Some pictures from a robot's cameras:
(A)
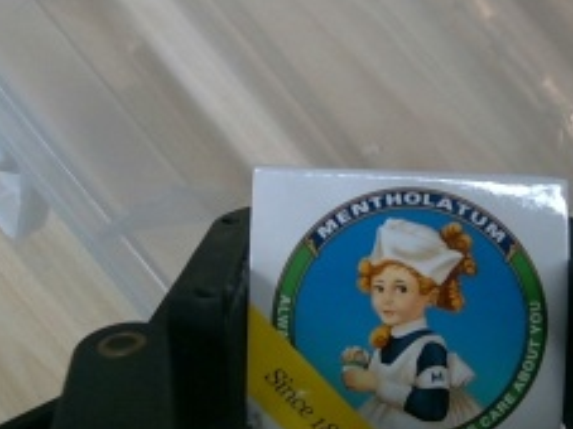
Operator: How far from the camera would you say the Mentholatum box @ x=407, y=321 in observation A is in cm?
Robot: 7.8 centimeters
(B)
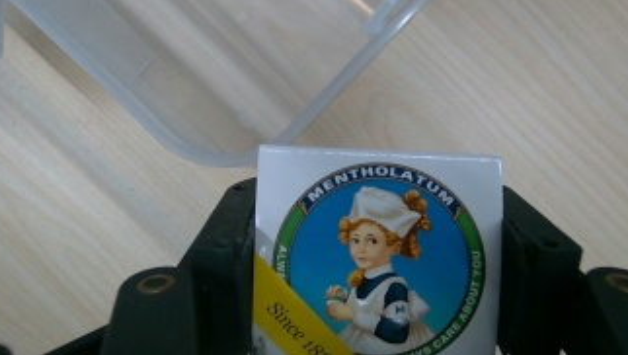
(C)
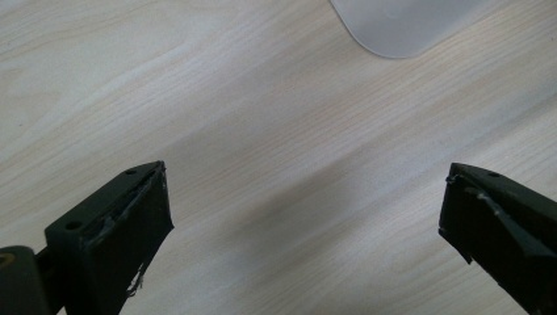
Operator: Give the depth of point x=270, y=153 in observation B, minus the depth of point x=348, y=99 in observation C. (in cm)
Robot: -7.5 centimeters
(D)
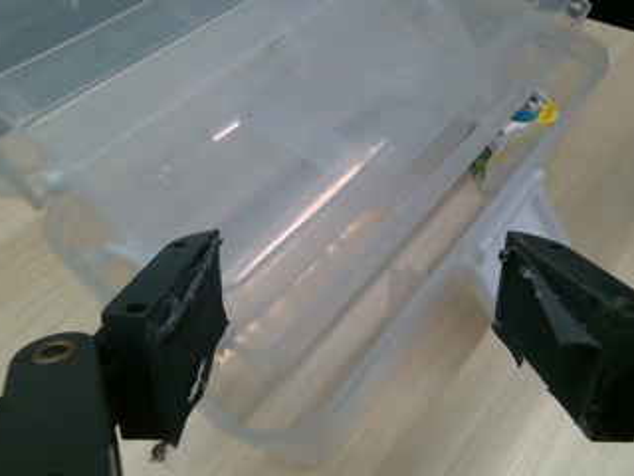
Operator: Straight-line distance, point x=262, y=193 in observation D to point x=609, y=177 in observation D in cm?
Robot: 28.3 centimeters
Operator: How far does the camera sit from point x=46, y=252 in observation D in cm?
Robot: 34.6 centimeters
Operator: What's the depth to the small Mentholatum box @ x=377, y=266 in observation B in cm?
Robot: 7.9 centimeters
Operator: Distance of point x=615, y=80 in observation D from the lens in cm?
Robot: 41.3 centimeters
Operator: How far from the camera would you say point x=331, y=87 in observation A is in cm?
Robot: 22.7 centimeters
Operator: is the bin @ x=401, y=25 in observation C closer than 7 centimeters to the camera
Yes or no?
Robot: No
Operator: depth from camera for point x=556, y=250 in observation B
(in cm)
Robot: 6.9 centimeters
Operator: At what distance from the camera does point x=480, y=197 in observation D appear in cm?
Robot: 34.0 centimeters
